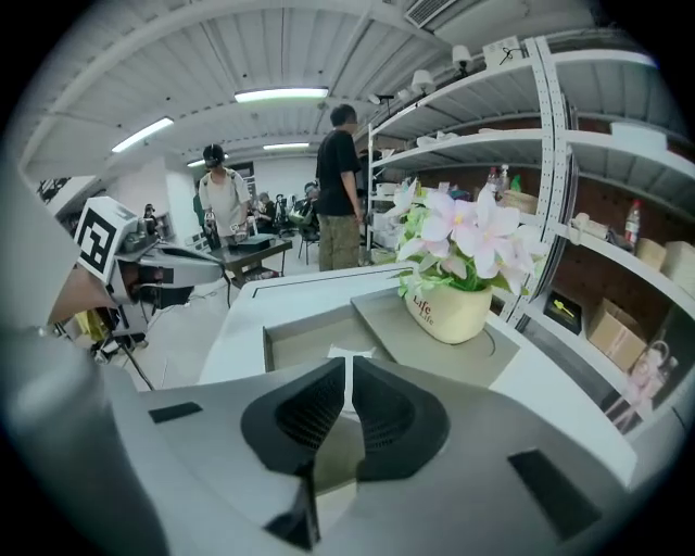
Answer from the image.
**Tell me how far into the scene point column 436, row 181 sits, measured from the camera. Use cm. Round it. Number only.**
170

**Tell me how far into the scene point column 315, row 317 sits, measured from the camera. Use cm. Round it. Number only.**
28

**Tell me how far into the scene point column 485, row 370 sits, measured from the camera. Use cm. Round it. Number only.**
15

